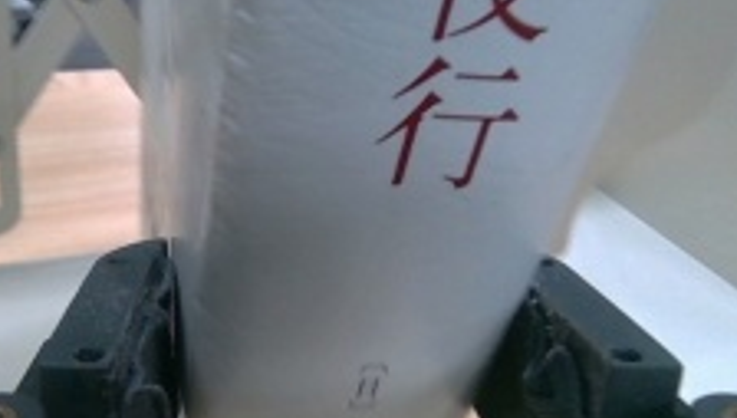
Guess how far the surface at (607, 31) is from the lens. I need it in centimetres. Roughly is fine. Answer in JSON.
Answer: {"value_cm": 7}
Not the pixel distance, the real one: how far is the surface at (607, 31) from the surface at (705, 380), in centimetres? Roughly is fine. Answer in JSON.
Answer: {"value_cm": 25}
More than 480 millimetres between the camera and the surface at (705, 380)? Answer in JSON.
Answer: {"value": false}
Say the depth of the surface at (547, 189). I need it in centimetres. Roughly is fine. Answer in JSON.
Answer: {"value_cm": 8}
